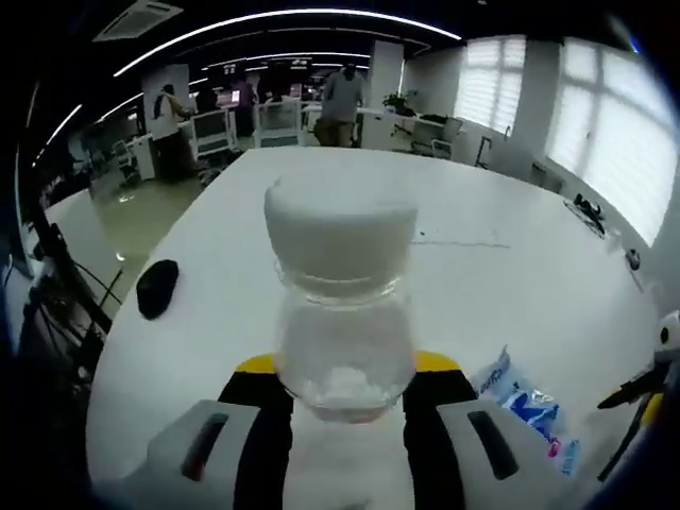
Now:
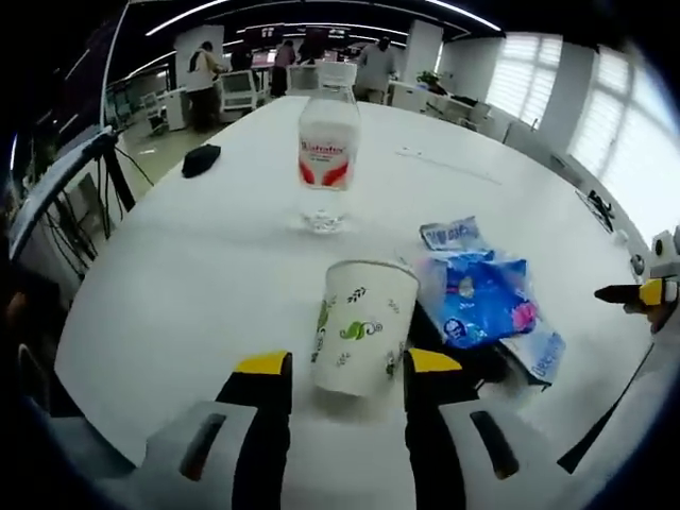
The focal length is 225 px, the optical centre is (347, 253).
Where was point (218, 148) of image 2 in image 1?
[175, 265]
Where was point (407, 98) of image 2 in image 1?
[376, 125]
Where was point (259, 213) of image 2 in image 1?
hidden
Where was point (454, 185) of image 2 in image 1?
[470, 277]
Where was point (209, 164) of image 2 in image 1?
[169, 293]
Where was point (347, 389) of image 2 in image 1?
out of view
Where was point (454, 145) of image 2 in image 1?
[451, 198]
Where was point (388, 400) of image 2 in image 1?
out of view
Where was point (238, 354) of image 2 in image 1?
out of view
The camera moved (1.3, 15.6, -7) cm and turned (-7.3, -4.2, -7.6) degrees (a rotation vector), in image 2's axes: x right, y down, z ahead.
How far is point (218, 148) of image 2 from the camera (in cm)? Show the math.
Same point in image 1: (175, 265)
Lens distortion: too large to triangulate
Estimated depth ≈ 34.9 cm
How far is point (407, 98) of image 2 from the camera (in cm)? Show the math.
Same point in image 1: (376, 125)
Lens distortion: too large to triangulate
Estimated depth ≈ 247.7 cm
